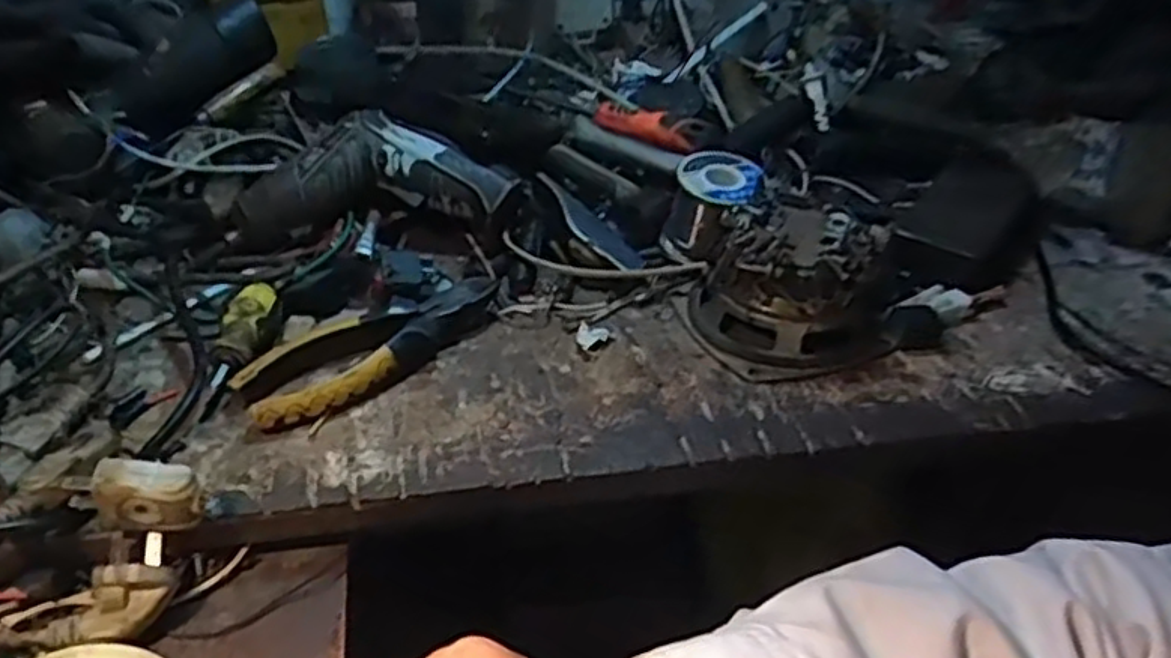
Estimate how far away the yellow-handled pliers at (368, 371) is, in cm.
49.0
